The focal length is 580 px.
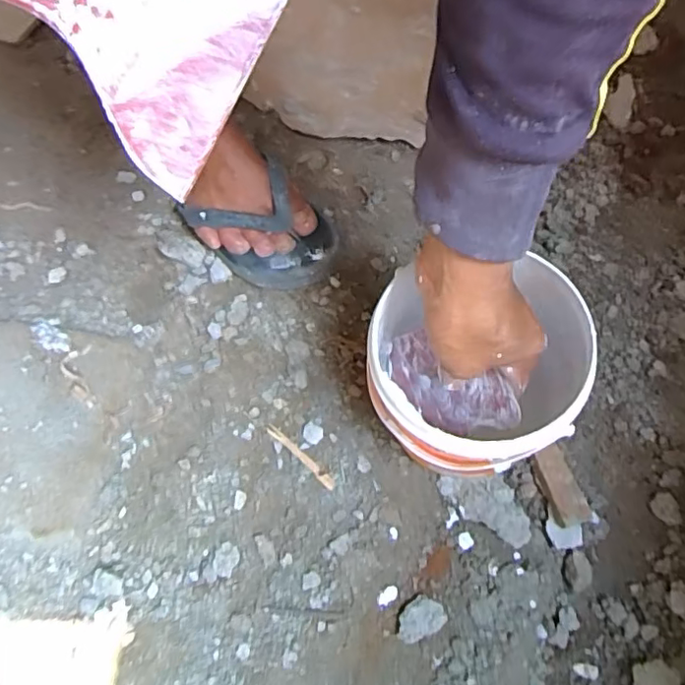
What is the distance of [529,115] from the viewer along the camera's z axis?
251mm

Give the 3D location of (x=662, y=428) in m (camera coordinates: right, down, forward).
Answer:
(0.301, 0.081, 0.541)

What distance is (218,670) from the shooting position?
0.477 m

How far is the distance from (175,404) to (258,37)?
1.147 ft

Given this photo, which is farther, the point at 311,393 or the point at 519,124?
the point at 311,393

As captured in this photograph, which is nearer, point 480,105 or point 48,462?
point 480,105

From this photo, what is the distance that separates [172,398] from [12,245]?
0.266m

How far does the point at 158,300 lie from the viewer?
0.601 metres

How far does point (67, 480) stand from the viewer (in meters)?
0.519

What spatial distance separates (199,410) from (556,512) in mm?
339

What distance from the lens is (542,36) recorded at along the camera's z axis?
22.3 cm

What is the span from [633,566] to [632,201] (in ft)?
1.209

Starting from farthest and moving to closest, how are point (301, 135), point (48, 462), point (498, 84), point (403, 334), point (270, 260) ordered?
1. point (301, 135)
2. point (270, 260)
3. point (48, 462)
4. point (403, 334)
5. point (498, 84)

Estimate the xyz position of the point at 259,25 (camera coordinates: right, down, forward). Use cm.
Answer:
(-4.6, -17.5, 31.8)

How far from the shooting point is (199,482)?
533mm

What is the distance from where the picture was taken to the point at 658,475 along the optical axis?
53.0 centimetres

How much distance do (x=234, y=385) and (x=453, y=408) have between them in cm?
22.6

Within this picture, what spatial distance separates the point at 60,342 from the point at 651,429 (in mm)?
571

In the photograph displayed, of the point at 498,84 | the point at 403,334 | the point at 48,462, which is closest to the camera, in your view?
the point at 498,84

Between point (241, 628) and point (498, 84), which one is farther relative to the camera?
point (241, 628)

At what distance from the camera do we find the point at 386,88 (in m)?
0.690

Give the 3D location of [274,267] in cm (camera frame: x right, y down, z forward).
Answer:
(-7.0, -7.7, 59.0)

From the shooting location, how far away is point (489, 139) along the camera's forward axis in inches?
10.20
